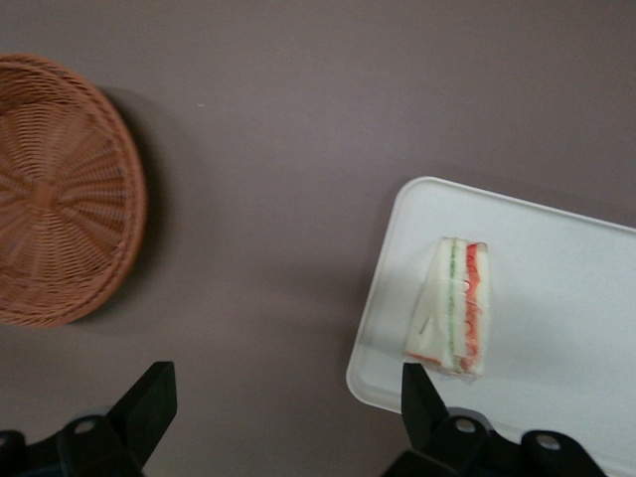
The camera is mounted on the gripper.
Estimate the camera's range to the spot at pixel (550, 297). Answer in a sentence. The spot at pixel (550, 297) is at a depth of 41.1 cm.
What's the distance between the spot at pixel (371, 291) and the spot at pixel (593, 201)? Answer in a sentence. The distance from the spot at pixel (371, 291) to the spot at pixel (593, 201) is 24.8 cm.
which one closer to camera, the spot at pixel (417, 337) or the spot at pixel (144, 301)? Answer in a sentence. Between the spot at pixel (417, 337) and the spot at pixel (144, 301), the one more in the foreground is the spot at pixel (417, 337).
